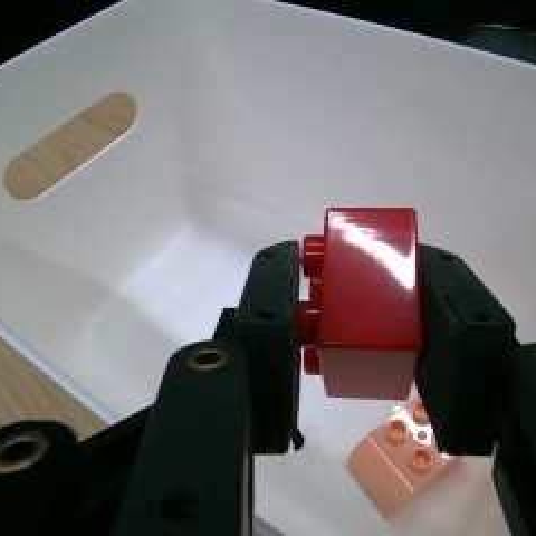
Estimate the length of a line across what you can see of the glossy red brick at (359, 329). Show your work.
True size ≈ 4.2 cm
Edge pixels: (359, 208), (359, 398)
Size in the image = 398 - 208 = 190 px
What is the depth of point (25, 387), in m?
0.279
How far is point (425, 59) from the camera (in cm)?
20.4
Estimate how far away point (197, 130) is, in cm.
30.7
